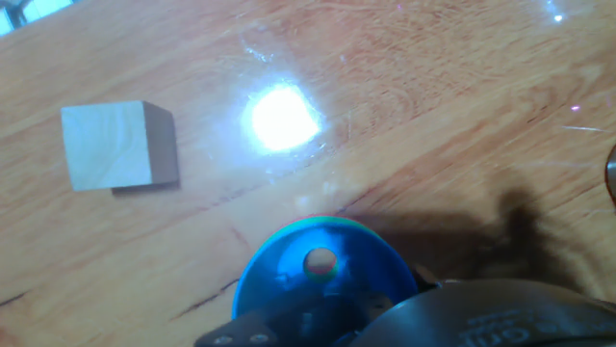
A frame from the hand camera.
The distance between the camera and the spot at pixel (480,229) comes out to 30.3 centimetres.
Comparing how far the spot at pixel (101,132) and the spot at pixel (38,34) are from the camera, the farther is the spot at pixel (38,34).
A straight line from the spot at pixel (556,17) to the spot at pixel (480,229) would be 15.5 centimetres long.
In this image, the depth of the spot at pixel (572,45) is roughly 30.2 centimetres.
